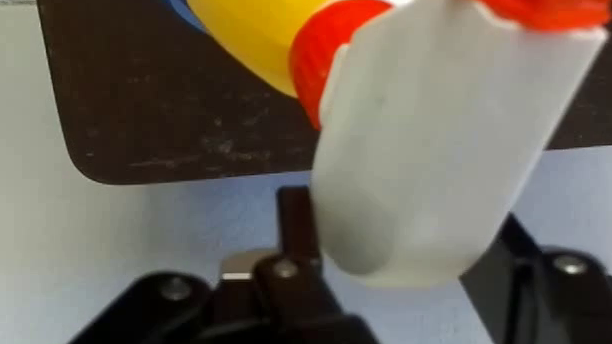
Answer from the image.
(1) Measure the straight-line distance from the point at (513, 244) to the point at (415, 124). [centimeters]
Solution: 3.5 centimeters.
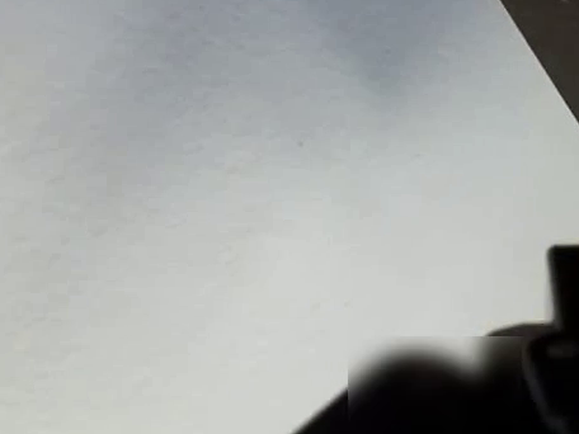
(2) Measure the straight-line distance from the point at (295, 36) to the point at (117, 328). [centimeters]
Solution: 25.5 centimeters.
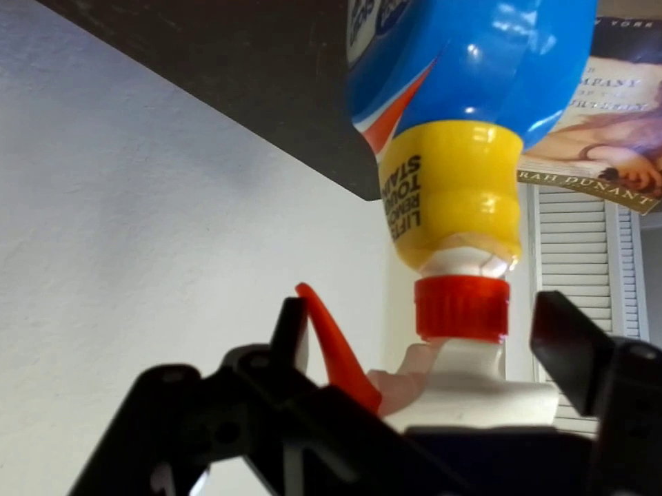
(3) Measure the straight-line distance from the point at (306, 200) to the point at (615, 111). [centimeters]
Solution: 69.0 centimeters.
